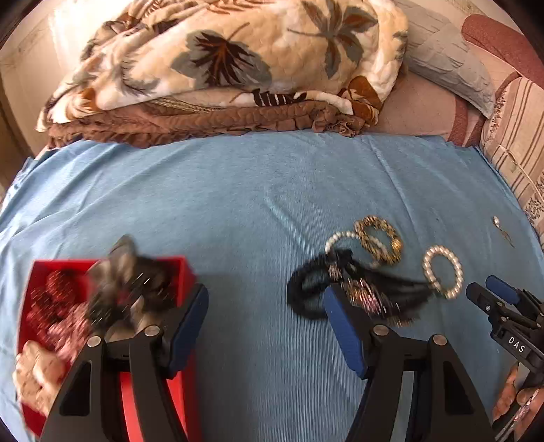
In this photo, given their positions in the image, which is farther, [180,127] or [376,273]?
[180,127]

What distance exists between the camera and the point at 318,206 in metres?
0.245

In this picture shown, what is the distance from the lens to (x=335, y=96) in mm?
321

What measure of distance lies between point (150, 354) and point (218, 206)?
19.7cm

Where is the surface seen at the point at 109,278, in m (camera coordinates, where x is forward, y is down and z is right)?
(0.128, 0.043, -0.126)

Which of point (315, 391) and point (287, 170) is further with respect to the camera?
point (287, 170)

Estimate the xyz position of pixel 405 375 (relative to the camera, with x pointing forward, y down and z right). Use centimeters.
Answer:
(13.0, 14.0, 12.4)

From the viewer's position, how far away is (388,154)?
32.5 centimetres

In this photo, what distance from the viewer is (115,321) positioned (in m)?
0.118

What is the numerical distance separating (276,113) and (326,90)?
0.102 m

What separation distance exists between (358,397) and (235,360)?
0.112m

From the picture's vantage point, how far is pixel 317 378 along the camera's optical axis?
0.453 feet

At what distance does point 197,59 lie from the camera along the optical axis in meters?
0.228

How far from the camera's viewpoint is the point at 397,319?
0.506 feet

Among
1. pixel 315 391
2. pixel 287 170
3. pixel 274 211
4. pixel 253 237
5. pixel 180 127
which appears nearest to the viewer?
pixel 315 391

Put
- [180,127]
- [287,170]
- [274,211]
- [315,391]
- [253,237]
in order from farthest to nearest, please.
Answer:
[180,127], [287,170], [274,211], [253,237], [315,391]

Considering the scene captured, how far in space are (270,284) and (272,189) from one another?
119mm

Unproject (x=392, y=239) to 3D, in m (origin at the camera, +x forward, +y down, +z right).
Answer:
(0.213, 0.020, 0.135)

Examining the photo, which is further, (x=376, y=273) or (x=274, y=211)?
(x=274, y=211)

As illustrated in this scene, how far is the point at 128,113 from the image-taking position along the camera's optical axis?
0.296m

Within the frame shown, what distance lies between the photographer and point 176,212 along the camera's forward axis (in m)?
0.236

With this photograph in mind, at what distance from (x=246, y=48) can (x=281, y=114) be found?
0.130m

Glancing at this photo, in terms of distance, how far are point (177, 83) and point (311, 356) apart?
37.5cm
